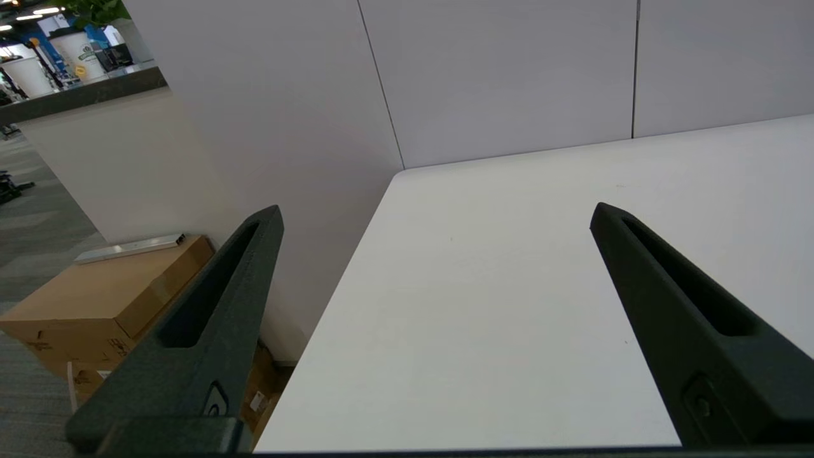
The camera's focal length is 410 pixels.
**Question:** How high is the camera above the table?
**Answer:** 30.9 centimetres

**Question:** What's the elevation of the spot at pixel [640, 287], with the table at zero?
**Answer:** 23.6 centimetres

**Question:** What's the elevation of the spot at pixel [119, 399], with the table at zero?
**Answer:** 26.6 centimetres

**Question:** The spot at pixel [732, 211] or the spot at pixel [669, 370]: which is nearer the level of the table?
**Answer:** The spot at pixel [732, 211]

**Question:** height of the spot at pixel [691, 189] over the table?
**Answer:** 0.0 centimetres

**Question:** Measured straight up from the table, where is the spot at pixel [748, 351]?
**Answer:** 24.3 centimetres

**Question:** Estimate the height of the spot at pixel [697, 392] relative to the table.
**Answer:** 23.3 centimetres

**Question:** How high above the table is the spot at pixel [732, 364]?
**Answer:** 24.4 centimetres

